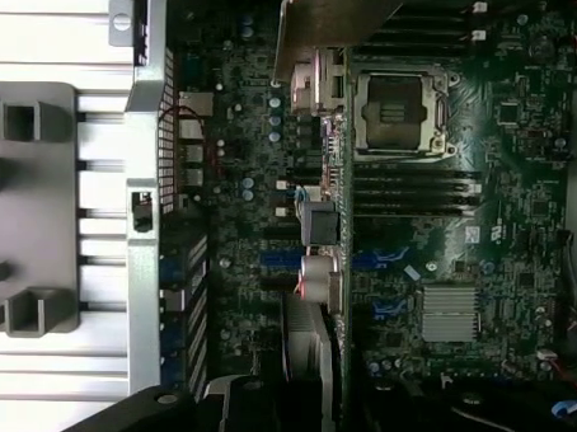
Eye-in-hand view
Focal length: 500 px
What gripper opening do I need for the grey block at column 40, row 311? In centimeters, please. Roughly is fine. I'd estimate 6cm.
Checking: how far is the motherboard at column 451, row 245 from the grey block at column 40, row 311? In centimeters, please. Roughly is fine. Estimated: 32cm.
